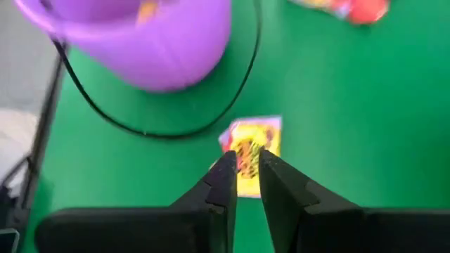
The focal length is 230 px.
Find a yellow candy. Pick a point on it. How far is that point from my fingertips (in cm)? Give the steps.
Where the fingertips would meet: pixel (246, 164), depth: about 10.9 cm
Yellow candy: pixel (252, 140), depth: about 23.6 cm
Forward = object depth - fingertip depth = 23.6 - 10.9 = 12.7 cm
Right of the fingertips: about 1.9 cm
Down from the fingertips: about -0.2 cm
Straight-line distance = sqrt(forward^2 + right^2 + down^2) = sqrt(12.7^2 + 1.9^2 + (-0.2)^2) = 12.8 cm
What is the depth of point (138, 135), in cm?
26.6
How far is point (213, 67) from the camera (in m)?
0.26
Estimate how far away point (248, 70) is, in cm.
27.5
